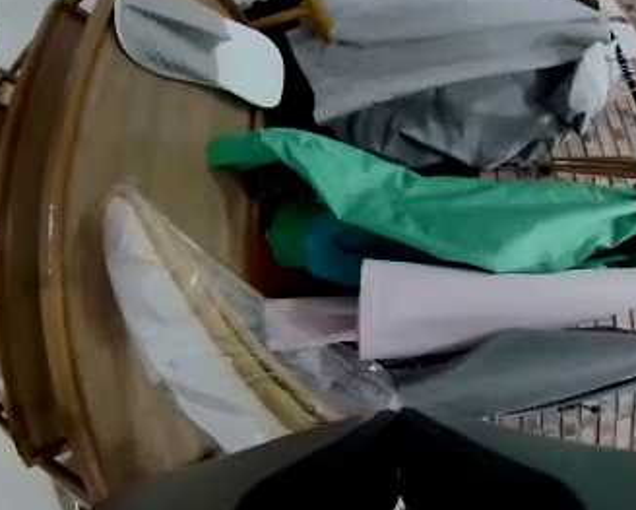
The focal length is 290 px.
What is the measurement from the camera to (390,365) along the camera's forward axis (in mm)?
343

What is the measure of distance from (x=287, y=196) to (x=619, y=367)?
1.763 feet

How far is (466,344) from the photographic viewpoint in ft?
0.98

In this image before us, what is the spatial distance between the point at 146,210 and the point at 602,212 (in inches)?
20.11

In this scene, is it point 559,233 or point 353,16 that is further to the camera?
point 353,16

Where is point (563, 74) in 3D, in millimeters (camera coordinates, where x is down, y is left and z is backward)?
(-397, -486, -412)

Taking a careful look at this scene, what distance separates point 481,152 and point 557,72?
0.26 m

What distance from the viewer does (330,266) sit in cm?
45.9

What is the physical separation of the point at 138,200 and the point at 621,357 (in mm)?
564

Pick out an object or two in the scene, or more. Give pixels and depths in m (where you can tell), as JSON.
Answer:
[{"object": "white slipper", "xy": [190, 53], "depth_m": 0.305}, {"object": "wooden cart shelf", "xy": [74, 255]}]

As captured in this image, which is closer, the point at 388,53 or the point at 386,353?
the point at 386,353

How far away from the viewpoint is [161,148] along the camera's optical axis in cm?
30.4

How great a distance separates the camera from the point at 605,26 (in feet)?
0.97

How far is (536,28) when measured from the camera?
1.173 feet

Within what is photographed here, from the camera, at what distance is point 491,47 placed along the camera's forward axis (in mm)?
418

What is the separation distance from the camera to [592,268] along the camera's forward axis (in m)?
0.27

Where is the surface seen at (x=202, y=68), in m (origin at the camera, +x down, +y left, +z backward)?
(-0.221, 0.150, -0.327)
